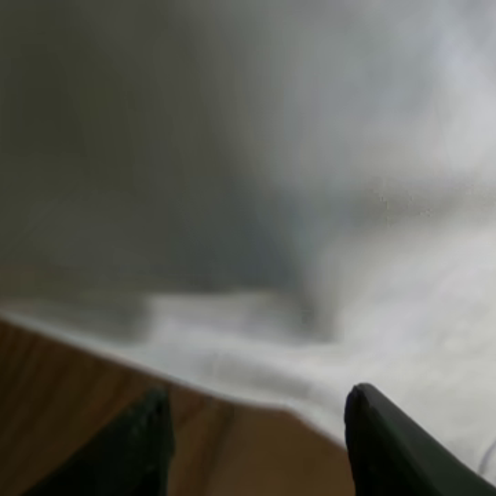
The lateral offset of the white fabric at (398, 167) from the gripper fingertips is 0.028 meters to the right.
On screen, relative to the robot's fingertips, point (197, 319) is higher.
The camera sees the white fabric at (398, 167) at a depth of 0.086 meters.
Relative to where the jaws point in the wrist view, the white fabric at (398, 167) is 0.048 meters up.
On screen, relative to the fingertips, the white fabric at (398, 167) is higher.
